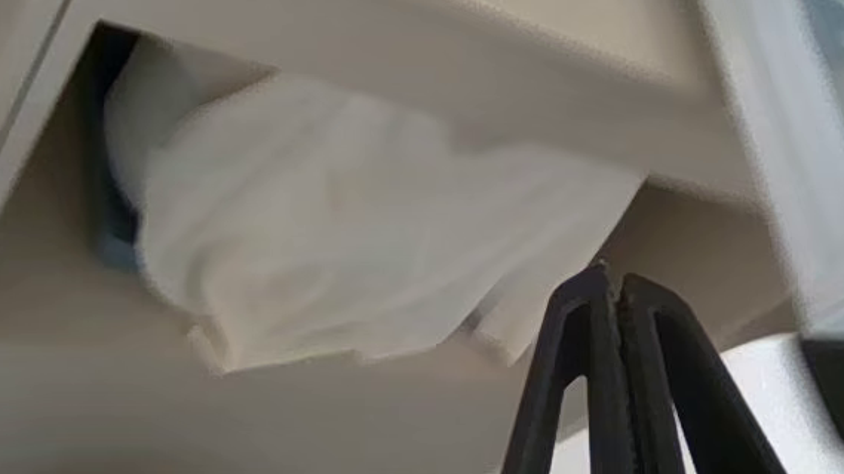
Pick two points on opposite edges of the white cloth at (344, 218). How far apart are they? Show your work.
Real size ≈ 47.0 cm
Endpoints: (141, 227), (626, 206)
Apparent size = √((626 − 141)² + (227 − 206)²) = 485 px
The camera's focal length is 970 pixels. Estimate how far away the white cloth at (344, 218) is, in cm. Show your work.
Distance from the camera = focal length × real size ÷ apparent size = 970 × 47.0 ÷ 485 = 94.0 cm
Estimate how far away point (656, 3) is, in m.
0.724
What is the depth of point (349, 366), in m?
1.030
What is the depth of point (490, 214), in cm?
96.0
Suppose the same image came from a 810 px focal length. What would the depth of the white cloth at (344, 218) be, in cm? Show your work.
Distance from the camera = focal length × real size ÷ apparent size = 810 × 47.0 ÷ 485 = 78.5 cm
